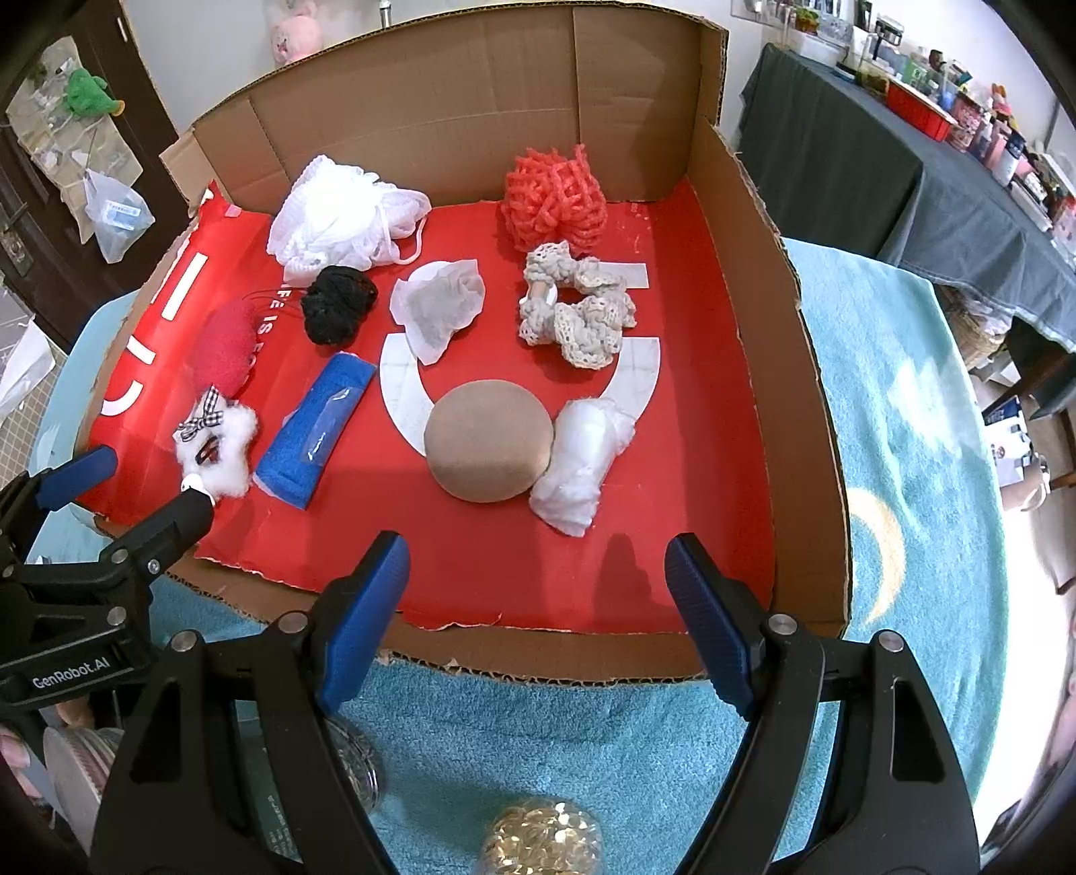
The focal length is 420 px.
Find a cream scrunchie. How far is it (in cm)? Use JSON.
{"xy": [578, 309], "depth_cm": 17.3}
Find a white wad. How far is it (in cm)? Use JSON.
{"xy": [583, 460], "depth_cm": 14.5}
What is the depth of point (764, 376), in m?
0.13
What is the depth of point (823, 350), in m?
0.19
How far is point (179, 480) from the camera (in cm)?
17.8
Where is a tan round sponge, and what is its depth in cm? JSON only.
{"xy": [488, 440], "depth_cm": 16.6}
